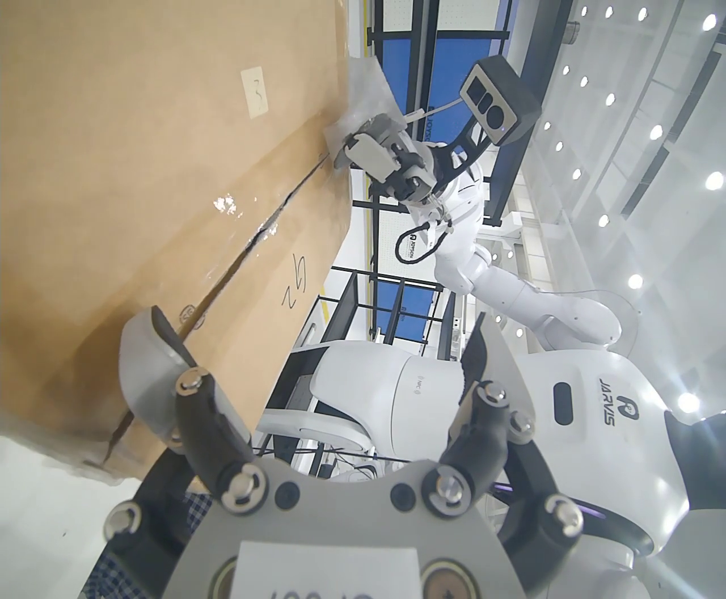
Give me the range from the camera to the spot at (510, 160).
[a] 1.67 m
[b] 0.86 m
b
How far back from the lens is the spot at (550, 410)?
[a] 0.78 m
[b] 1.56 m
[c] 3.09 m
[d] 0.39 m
d
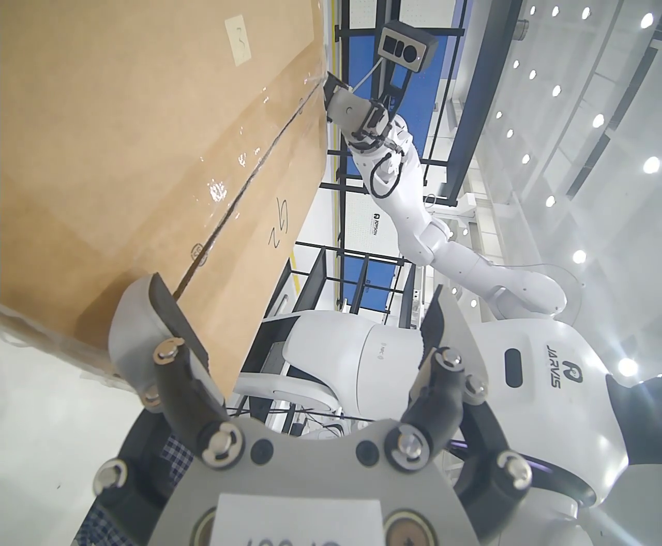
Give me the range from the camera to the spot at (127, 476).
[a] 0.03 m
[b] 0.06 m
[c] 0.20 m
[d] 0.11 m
b
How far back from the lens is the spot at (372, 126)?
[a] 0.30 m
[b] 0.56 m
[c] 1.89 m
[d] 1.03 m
a
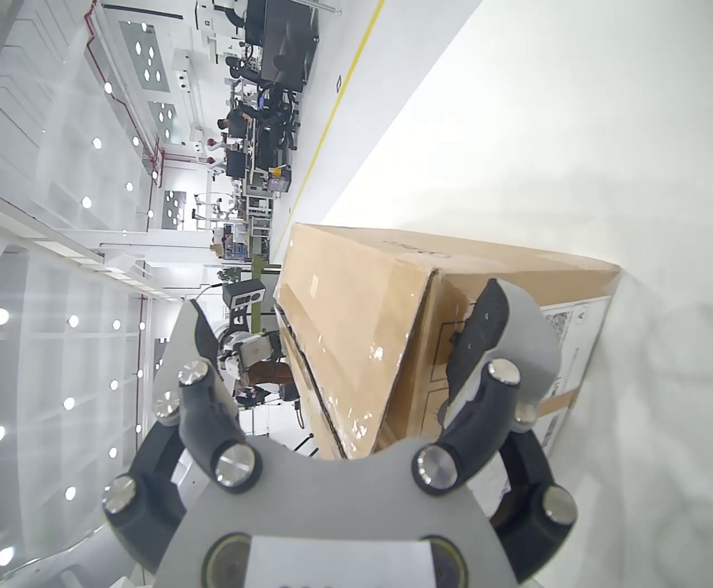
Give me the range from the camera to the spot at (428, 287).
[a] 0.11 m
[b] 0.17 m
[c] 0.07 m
a
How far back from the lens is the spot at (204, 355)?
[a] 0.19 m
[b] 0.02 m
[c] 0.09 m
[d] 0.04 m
c
